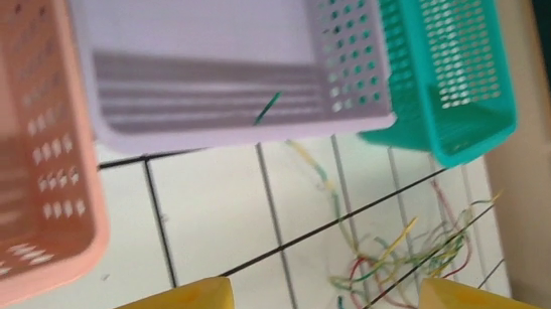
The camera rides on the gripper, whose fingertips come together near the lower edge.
[request] Compute the distance along the gripper's forward axis from the finger tips to the pink basket @ (52, 208).
1: 9.9 cm
2: 20.5 cm
3: 4.8 cm
[reply] 1: 9.9 cm
[request] Should the end effector go left or right so it's aligned with the pink basket @ (52, 208)?
1: right
2: left
[reply] 2: left
